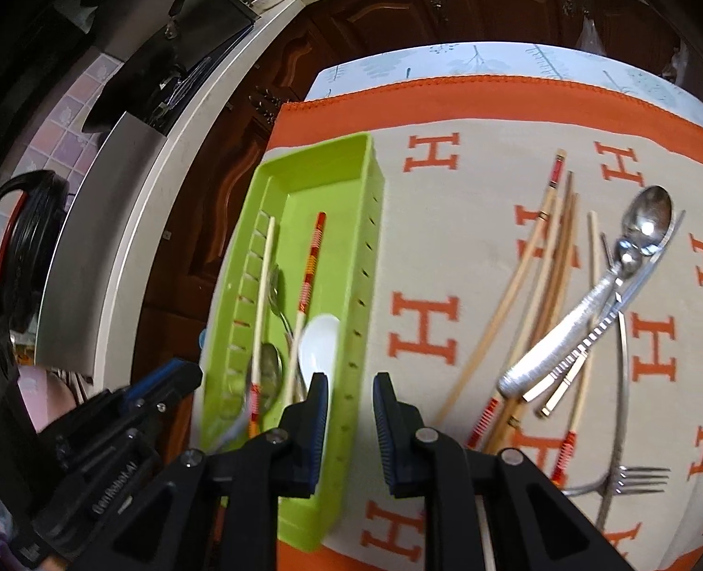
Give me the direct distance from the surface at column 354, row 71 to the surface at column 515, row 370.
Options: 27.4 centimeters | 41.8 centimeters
41.8 centimeters
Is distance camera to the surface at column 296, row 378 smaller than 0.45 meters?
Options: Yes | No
Yes
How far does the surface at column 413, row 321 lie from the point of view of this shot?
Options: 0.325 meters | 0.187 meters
0.187 meters
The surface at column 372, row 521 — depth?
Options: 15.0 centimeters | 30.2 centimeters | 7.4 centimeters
15.0 centimeters
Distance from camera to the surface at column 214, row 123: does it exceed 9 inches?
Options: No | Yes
Yes
